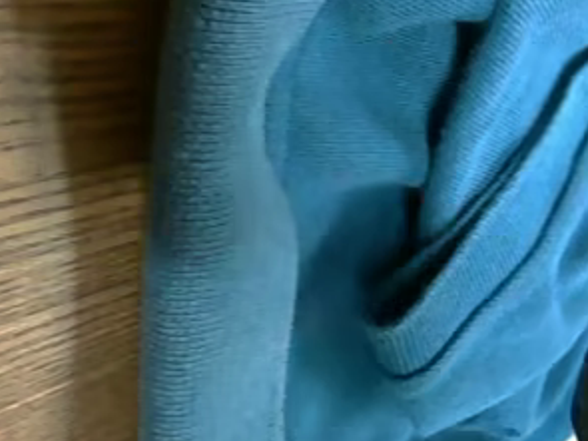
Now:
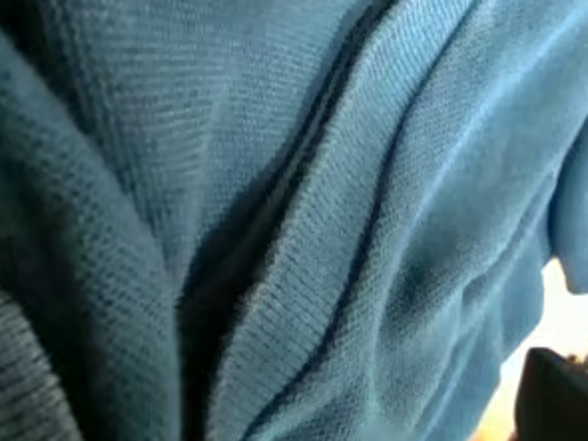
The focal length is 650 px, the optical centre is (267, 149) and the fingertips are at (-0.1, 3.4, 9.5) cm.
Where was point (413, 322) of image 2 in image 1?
[582, 266]
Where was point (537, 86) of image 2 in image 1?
out of view
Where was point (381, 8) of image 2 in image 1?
[585, 58]
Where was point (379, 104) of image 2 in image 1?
[578, 115]
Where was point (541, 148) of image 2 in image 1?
out of view
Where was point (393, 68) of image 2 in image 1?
out of view
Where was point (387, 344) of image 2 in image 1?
[563, 277]
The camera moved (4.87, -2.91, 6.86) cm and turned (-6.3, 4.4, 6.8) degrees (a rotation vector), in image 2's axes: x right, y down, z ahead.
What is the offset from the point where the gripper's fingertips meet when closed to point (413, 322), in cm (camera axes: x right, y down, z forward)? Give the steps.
Same point in image 1: (582, 266)
Lens distortion: small
Without the rotation = (582, 266) rotated by (6.3, -4.4, -6.8) degrees = (527, 157)
Parallax in y = 157 - 322 = -165 px
Pixels from centre = 157 - 149 = 8 px
Depth = (focal length * move down - pixels from centre * move ahead) / parallax = (650 * (-2.91) - 8 * 6.86) / (-165) = (-1891.5 - 54.88) / (-165) = -1946.38 / (-165) = 11.8 cm
Right of the camera = (x - centre x) * depth / focal length = (413 - 267) * 11.8 / 650 = 2.7 cm
Down from the camera = (y - centre y) * depth / focal length = (322 - 149) * 11.8 / 650 = 3.1 cm
Offset = (right, down, depth) - fingertips = (2.7, 3.1, 11.8) - (-0.1, 3.4, 9.5) = (2.8, -0.3, 2.3) cm
Is that point where the fingertips would close? no
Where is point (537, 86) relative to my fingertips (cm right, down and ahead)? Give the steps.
Same point in image 1: out of view, so can't triangulate
Depth by eye ~ 15.1 cm
Right of the camera = (x - centre x) * depth / focal length = (537 - 267) * 15.1 / 650 = 6.3 cm
Down from the camera = (y - centre y) * depth / focal length = (86 - 149) * 15.1 / 650 = -1.5 cm
Offset = (right, down, depth) - fingertips = (6.3, -1.5, 15.1) - (-0.1, 3.4, 9.5) = (6.4, -4.9, 5.6) cm
Is that point where the fingertips would close? no
